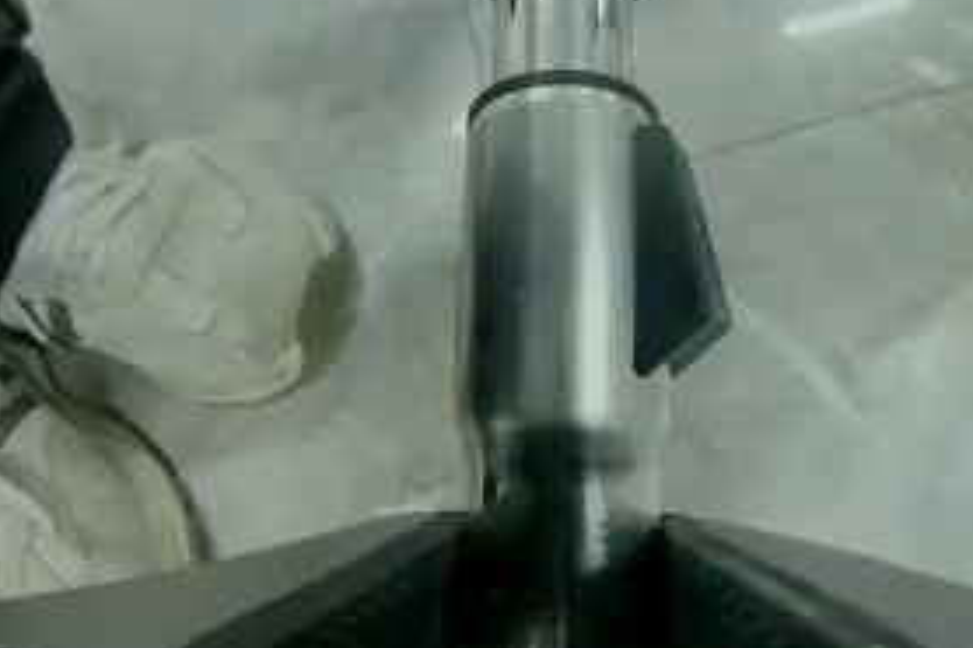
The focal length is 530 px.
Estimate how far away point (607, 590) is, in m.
0.094
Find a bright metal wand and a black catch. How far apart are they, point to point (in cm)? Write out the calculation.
Bright metal wand: at (558, 166), depth: about 10.5 cm
Black catch: at (670, 246), depth: about 10.6 cm
Difference across the image: about 2.8 cm
Depth difference = 10.6 - 10.5 = 0.1 cm
Distance = sqrt(difference across the image^2 + depth difference^2) = sqrt(2.8^2 + 0.1^2) = 2.8 cm
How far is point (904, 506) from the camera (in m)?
0.170
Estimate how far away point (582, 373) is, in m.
0.099
